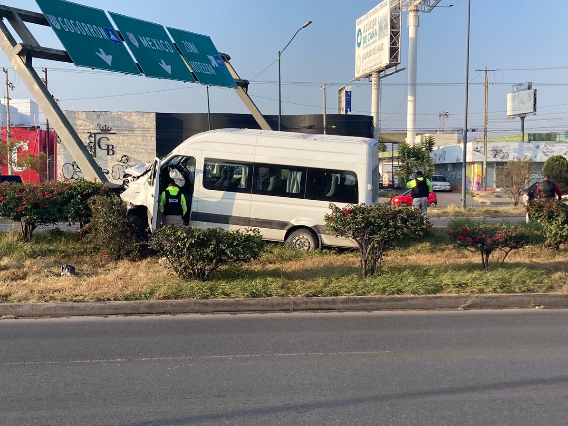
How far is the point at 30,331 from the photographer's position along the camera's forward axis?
7934mm

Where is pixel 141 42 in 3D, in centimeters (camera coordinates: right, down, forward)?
(-464, -554, 2033)

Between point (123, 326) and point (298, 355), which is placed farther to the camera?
point (123, 326)

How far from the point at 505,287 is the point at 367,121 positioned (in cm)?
4085

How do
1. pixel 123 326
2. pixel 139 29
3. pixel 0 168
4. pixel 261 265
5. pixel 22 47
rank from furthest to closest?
pixel 0 168 → pixel 139 29 → pixel 22 47 → pixel 261 265 → pixel 123 326

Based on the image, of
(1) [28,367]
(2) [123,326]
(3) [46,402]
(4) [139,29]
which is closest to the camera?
(3) [46,402]

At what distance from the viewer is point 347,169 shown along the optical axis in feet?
44.9

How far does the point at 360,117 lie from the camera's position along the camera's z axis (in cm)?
4991

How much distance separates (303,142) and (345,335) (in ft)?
22.4

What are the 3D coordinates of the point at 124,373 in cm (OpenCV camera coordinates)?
(-156, 157, 610)

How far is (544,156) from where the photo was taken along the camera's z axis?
180ft

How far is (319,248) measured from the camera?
13.7 metres

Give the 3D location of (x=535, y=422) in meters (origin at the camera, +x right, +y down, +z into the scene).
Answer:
(1.91, 1.60, 4.84)

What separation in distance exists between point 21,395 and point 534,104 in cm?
6437

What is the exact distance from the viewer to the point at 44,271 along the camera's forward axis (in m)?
10.9

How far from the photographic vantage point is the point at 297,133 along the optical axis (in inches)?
565

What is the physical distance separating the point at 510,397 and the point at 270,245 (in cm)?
823

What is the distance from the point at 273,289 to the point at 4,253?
19.4 ft

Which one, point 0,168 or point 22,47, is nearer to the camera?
point 22,47

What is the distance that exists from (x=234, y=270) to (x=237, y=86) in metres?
13.9

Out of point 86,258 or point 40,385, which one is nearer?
point 40,385

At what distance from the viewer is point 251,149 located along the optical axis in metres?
13.8

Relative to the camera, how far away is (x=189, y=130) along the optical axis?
157ft
